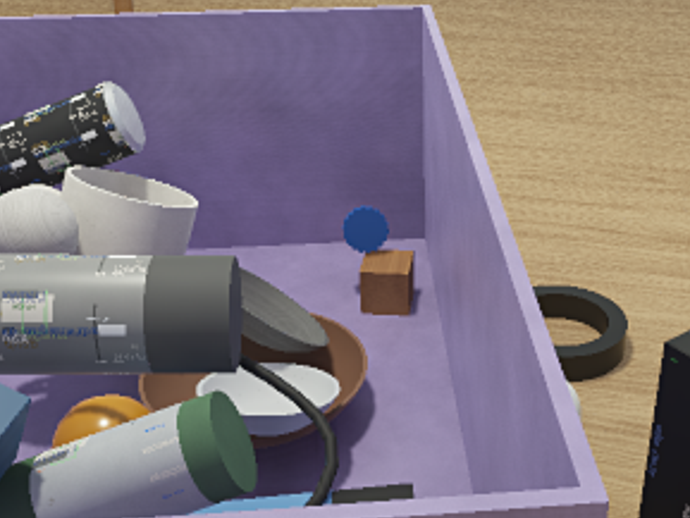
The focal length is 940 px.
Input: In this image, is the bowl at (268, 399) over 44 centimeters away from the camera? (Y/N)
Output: Y
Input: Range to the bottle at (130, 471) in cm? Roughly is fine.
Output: 40 centimeters
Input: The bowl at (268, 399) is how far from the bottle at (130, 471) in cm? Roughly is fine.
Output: 24 centimeters
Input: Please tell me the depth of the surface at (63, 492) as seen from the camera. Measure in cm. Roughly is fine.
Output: 40 centimeters
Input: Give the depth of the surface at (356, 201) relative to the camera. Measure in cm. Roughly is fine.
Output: 88 centimeters
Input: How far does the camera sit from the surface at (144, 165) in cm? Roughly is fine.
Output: 86 centimeters
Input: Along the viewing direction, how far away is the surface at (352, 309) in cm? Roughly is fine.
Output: 79 centimeters
